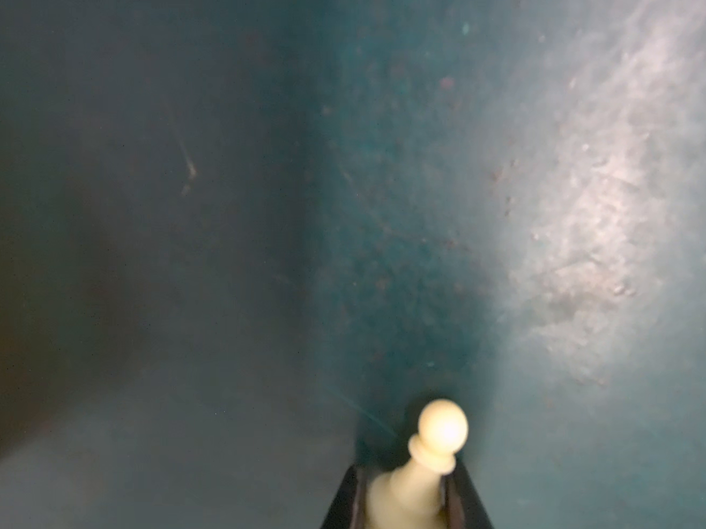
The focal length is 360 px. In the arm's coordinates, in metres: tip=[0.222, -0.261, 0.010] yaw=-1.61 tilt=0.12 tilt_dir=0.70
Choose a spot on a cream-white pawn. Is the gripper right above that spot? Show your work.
Cream-white pawn: pixel (406, 524)
Where the gripper would land: (404, 490)
Gap right in the image: about 0.001 m
Gap up in the image: about 0.001 m
Image right, in the arm's axes = (cos(yaw), sin(yaw)) = (cos(-1.61), sin(-1.61)) = (-0.039, -0.999)
Image up, in the arm's axes = (-sin(yaw), cos(yaw)) = (0.999, -0.039)
Move = gap right * image right + gap up * image up = 0.001 * (-0.039, -0.999) + 0.001 * (0.999, -0.039) = (0.001, -0.001) m
Goal = tip + move = (0.222, -0.261) + (0.001, -0.001) = (0.223, -0.262) m
Distance to move = sqrt(0.001^2 + (-0.001)^2) = 0.001 m
Lined up (within 0.02 m)? 0.001 < 0.02, so yes
